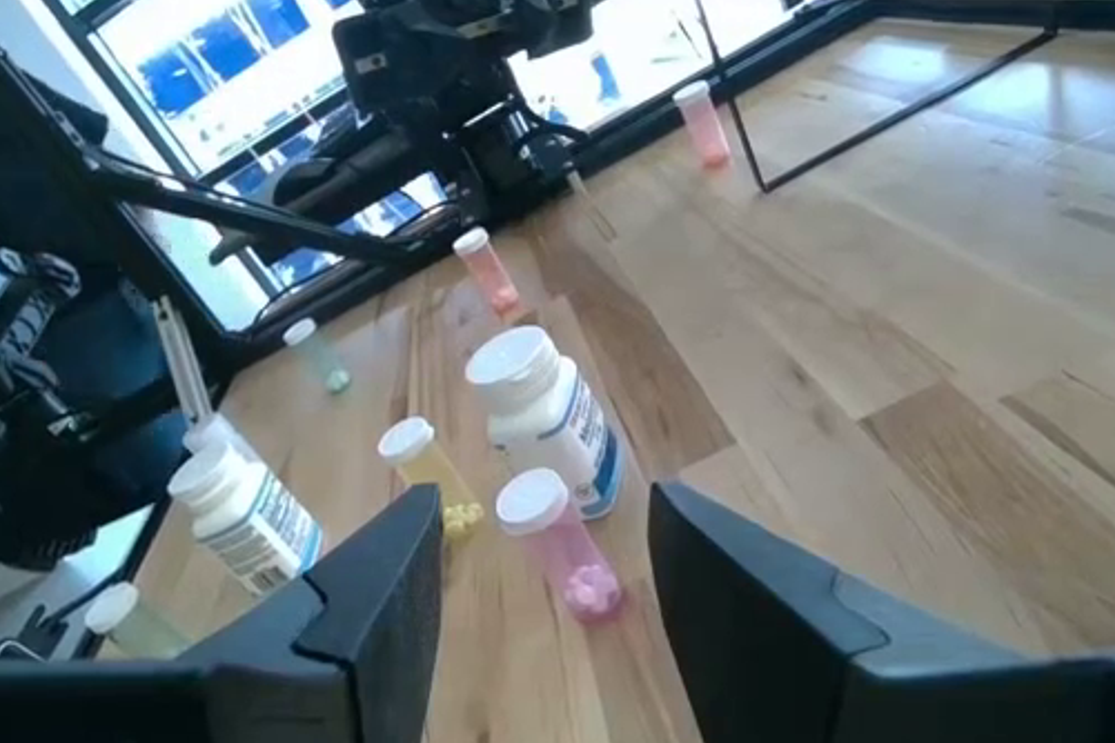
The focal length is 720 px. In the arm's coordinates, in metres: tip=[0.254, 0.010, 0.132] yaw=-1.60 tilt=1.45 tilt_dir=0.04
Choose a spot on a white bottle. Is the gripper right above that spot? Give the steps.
White bottle: pixel (550, 432)
Going straight down, the gripper lands: below the image
Gap right in the image: about -0.028 m
Gap up in the image: about 0.158 m
Image right, in the arm's axes = (cos(yaw), sin(yaw)) = (cos(-1.60), sin(-1.60)) = (-0.029, -1.000)
Image up, in the arm's axes = (-sin(yaw), cos(yaw)) = (1.000, -0.029)
Move = gap right * image right + gap up * image up = -0.028 * (-0.029, -1.000) + 0.158 * (1.000, -0.029) = (0.159, 0.023) m
New position = tip + move = (0.254, 0.010) + (0.159, 0.023) = (0.413, 0.033) m
Distance to move = sqrt(0.159^2 + 0.023^2) = 0.161 m
Lined up (within 0.02 m)? 0.161 >= 0.02, so no
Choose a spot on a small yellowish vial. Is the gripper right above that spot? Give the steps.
Small yellowish vial: pixel (412, 452)
Going straight down, the gripper lands: below the image
Gap right in the image: about -0.097 m
Gap up in the image: about 0.192 m
Image right, in the arm's axes = (cos(yaw), sin(yaw)) = (cos(-1.60), sin(-1.60)) = (-0.029, -1.000)
Image up, in the arm's axes = (-sin(yaw), cos(yaw)) = (1.000, -0.029)
Move = gap right * image right + gap up * image up = -0.097 * (-0.029, -1.000) + 0.192 * (1.000, -0.029) = (0.195, 0.091) m
New position = tip + move = (0.254, 0.010) + (0.195, 0.091) = (0.449, 0.101) m
Distance to move = sqrt(0.195^2 + 0.091^2) = 0.215 m
Lined up (within 0.02 m)? 0.215 >= 0.02, so no
